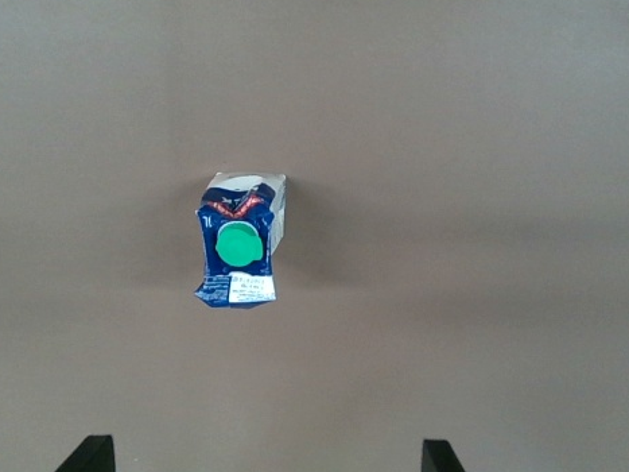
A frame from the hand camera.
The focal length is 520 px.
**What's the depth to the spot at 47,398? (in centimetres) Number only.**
63.3

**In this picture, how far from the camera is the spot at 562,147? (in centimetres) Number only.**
57.1

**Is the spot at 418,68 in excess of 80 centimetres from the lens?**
no

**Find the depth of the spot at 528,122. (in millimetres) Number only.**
562

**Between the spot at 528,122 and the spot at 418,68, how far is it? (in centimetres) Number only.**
13.3

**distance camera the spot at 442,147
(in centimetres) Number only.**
56.7

